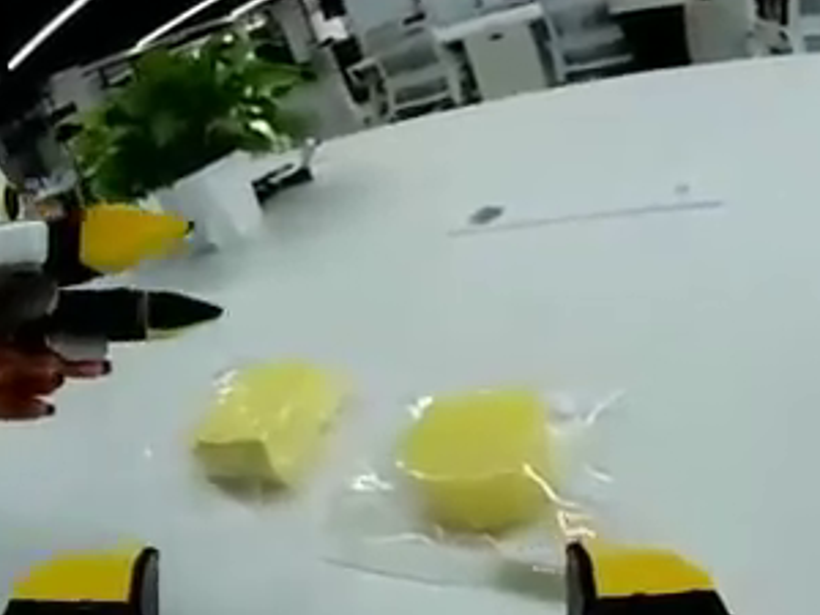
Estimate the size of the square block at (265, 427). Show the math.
True size ≈ 10.4 cm
Opposite edges: (232, 494), (298, 362)
Apparent size = √((298 - 232)² + (494 - 362)²) = 148 px
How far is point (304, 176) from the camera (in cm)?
105.4
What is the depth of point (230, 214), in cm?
86.2
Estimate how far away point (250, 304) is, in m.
0.643
